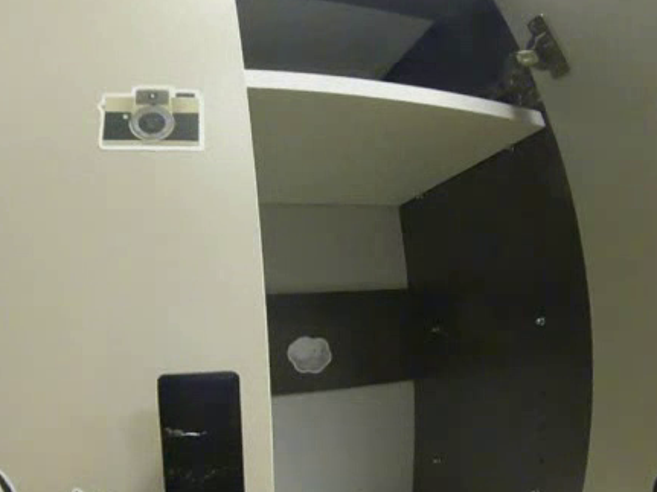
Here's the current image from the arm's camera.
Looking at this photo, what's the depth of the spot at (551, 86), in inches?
Approximately 13 in

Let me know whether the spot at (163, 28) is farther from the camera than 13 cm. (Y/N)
Y

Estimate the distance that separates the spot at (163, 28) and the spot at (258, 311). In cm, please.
Approximately 18 cm

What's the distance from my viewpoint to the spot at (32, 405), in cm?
Approximately 17 cm

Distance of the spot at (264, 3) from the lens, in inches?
Approximately 16 in

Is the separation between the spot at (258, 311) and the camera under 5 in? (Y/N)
N

